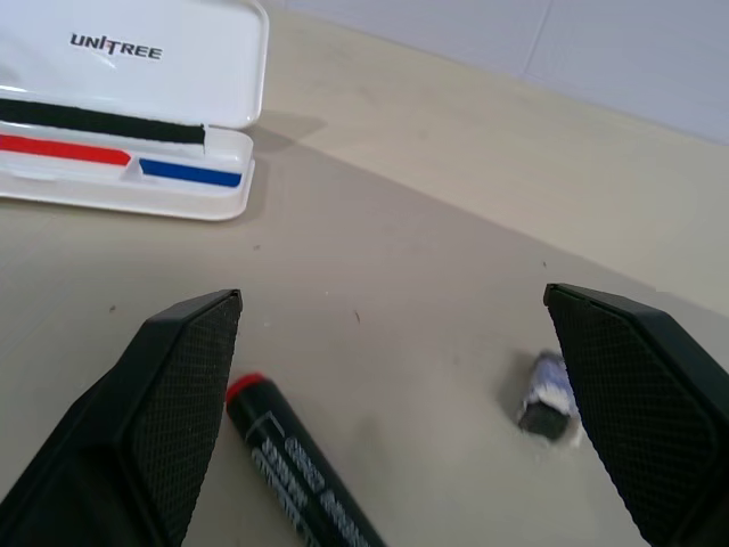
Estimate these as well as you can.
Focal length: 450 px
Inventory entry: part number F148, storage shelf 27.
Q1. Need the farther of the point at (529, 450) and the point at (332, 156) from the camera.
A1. point at (332, 156)

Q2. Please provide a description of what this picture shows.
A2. The picture shows a pale tabletop viewed between two dark gripper fingers, with an open white case containing coloured strips at the upper left, a black marker with a red end at the bottom, and a small blue, white and black object at the right.

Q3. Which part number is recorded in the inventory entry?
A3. The recorded part number is F148.

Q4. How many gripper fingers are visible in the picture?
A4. Two gripper fingers are visible.

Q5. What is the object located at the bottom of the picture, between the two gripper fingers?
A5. It is a black marker with a red end.

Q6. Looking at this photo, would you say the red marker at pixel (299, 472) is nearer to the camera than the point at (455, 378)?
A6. Yep.

